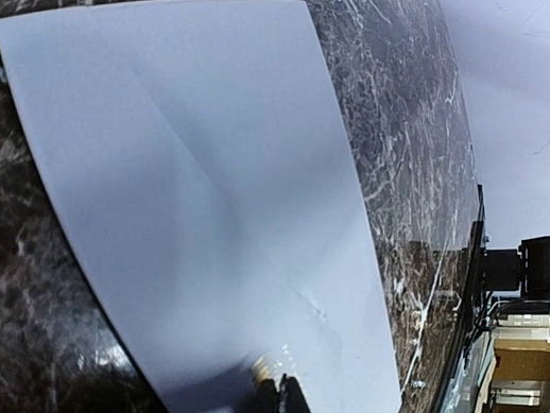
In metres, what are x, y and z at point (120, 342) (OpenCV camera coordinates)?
(-0.030, 0.027, 0.064)

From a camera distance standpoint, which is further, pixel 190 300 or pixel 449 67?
pixel 449 67

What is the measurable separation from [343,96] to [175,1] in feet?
0.29

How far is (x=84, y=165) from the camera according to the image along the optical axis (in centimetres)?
6.1

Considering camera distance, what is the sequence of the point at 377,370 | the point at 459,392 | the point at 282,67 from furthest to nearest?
the point at 459,392 > the point at 377,370 > the point at 282,67

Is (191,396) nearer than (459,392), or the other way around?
(191,396)

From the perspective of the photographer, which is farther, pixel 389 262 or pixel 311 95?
pixel 389 262

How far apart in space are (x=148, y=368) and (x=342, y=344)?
0.09m

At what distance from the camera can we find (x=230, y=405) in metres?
0.09

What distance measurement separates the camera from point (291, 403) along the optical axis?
76mm

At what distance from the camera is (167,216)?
7.6 cm

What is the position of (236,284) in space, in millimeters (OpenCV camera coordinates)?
(-10, 20, 91)

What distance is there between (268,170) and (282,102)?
24mm

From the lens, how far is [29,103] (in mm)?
52

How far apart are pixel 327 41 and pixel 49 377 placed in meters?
0.15

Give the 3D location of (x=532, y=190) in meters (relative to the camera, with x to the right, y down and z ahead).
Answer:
(0.484, -0.027, 0.568)

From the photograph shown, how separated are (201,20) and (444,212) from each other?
28.2 cm

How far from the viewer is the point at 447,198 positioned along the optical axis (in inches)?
12.64

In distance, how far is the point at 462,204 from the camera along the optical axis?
0.40 metres

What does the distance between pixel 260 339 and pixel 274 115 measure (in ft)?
0.21

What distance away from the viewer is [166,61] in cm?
7.6

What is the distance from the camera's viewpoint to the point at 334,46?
5.73 inches

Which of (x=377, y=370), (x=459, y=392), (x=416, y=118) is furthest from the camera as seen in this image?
(x=459, y=392)
